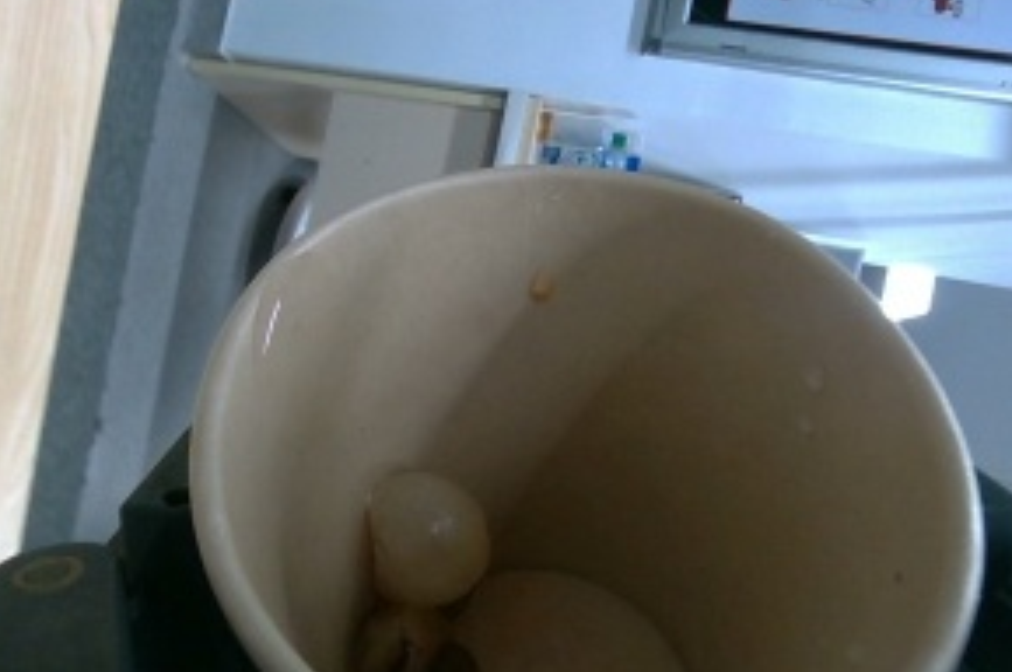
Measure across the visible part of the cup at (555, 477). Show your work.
Actual span ≈ 7.0 cm
Edge pixels: (194, 477), (968, 477)
Span in pixels = 968 − 194 = 774 px
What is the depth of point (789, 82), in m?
1.38
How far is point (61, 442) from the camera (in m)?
1.40
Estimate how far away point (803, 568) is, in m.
0.09
